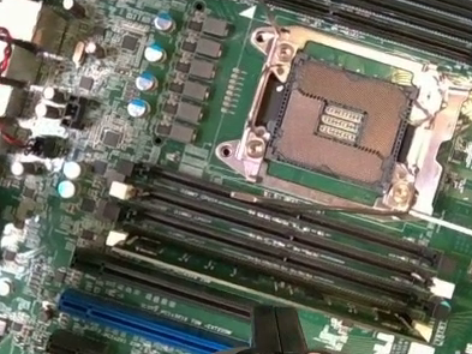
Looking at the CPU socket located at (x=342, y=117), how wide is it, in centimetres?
5.8 cm

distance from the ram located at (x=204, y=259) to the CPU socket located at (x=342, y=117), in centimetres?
9.3 cm

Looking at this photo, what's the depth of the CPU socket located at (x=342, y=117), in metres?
0.223 m

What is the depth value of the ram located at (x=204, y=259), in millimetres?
219 mm

